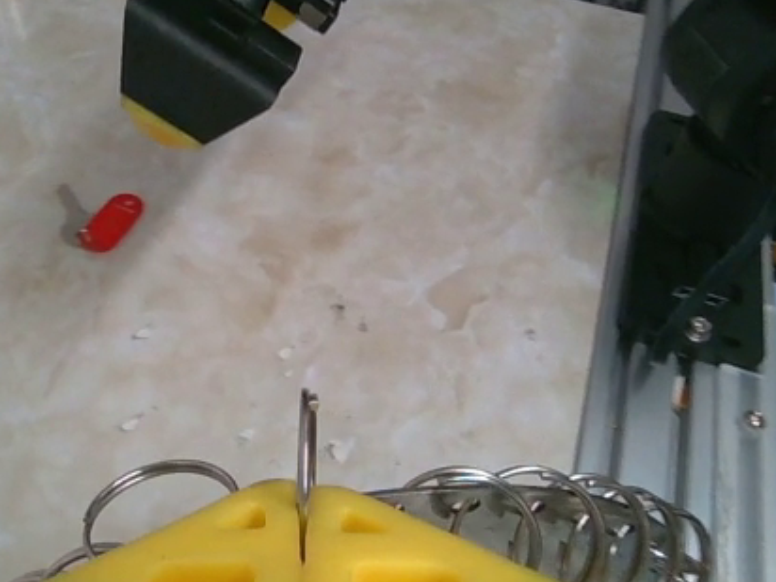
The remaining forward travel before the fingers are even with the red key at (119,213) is 321 millimetres.
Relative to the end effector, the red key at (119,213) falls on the left.
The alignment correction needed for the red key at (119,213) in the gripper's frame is 105 millimetres left and 94 millimetres down.
